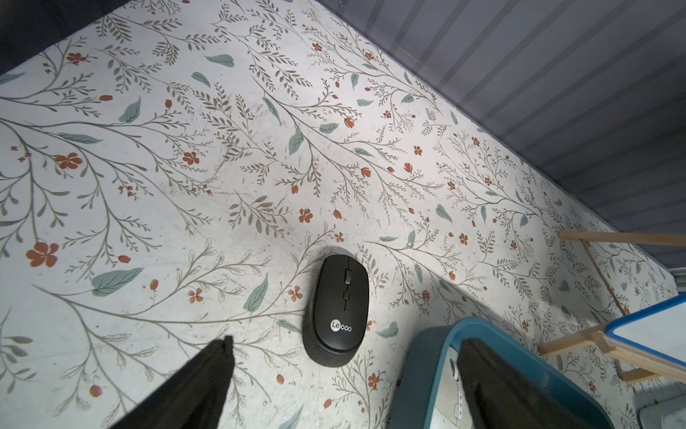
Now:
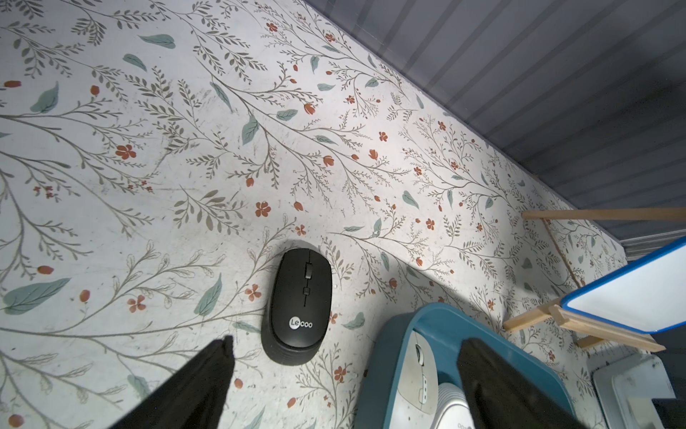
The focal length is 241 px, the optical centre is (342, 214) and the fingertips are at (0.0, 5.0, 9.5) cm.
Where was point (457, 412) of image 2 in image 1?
out of view
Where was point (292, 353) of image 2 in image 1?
[332, 355]
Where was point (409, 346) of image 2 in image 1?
[446, 360]
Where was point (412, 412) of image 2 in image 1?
[447, 426]
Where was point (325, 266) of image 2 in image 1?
[363, 273]
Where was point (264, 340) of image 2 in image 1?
[306, 340]
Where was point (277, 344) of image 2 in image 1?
[318, 345]
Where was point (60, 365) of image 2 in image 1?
[132, 345]
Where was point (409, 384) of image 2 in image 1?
[444, 397]
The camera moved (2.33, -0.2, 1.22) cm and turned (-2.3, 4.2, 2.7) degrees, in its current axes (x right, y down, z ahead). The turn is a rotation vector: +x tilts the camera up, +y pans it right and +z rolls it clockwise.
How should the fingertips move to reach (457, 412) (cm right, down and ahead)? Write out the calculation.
Match in image 1: out of view, so can't triangulate
Depth by eye ~ 24.5 cm
Right of the camera ~ 11.7 cm
Down from the camera ~ 18.9 cm
Offset = (right, down, depth) - fingertips = (11.7, 18.9, 24.5) - (0.0, 5.0, 9.5) = (11.7, 13.9, 15.0) cm
Would the fingertips close on that exact spot? no
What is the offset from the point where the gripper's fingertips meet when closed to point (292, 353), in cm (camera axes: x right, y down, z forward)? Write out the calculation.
Match in image 1: (332, 355)
Lens distortion: small
Without the rotation = (332, 355) rotated by (2.3, -4.2, -2.7) degrees = (321, 344)
Parallax in x = 321 - 292 = 29 px
Pixels from centre = 321 - 342 = -21 px
Depth = (focal length * move right - pixels from centre * move ahead) / parallax = (241 * 2.33 - (-21) * 1.22) / 29 = (561.53 - (-25.62)) / 29 = 587.15 / 29 = 20.2 cm
Right of the camera ~ -4.2 cm
Down from the camera ~ 10.9 cm
Offset = (right, down, depth) - fingertips = (-4.2, 10.9, 20.2) - (0.0, 5.0, 9.5) = (-4.2, 5.9, 10.7) cm
Would the fingertips close on that exact spot? no
